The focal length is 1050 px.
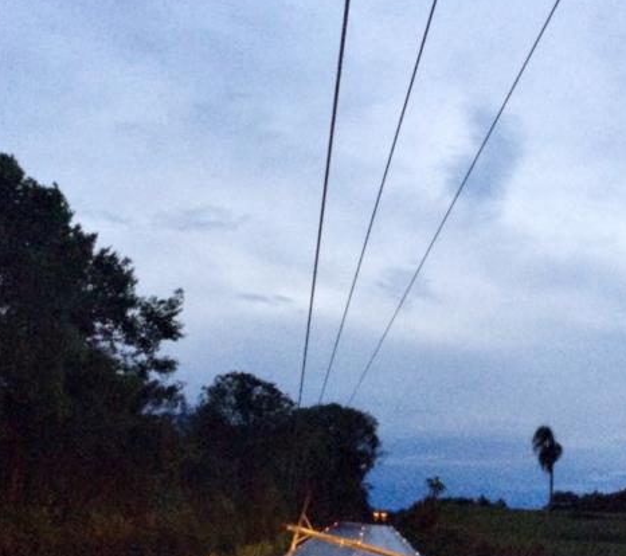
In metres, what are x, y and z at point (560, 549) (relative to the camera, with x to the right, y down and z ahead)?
(10.26, 11.27, 42.64)

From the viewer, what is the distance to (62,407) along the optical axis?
24452 mm

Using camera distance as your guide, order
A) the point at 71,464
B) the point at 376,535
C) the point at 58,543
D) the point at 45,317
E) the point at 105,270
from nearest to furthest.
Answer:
the point at 58,543, the point at 45,317, the point at 71,464, the point at 105,270, the point at 376,535

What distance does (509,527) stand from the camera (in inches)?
2841

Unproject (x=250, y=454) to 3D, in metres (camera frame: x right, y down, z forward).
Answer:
(-4.19, 11.89, 70.34)

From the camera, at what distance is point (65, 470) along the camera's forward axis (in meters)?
28.4

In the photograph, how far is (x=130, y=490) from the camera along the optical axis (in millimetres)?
32513

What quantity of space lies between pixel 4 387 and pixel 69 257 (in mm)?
6152

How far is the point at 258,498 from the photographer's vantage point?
54.8 meters

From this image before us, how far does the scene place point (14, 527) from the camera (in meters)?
19.0

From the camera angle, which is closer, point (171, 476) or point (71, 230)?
point (71, 230)

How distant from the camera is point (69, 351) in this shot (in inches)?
990

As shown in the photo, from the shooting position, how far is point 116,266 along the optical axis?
127 ft

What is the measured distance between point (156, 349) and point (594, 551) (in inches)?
860

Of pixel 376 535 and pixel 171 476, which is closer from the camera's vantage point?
pixel 171 476

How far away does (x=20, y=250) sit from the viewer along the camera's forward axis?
23.2m

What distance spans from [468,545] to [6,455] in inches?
986

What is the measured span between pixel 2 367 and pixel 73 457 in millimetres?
7469

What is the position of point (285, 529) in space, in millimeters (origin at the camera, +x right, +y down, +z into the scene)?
(-1459, 13365, 55311)

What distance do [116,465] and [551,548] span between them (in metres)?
19.4

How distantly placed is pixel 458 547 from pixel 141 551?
26.2m

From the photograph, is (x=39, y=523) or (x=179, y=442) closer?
(x=39, y=523)

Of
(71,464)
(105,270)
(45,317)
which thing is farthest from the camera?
(105,270)
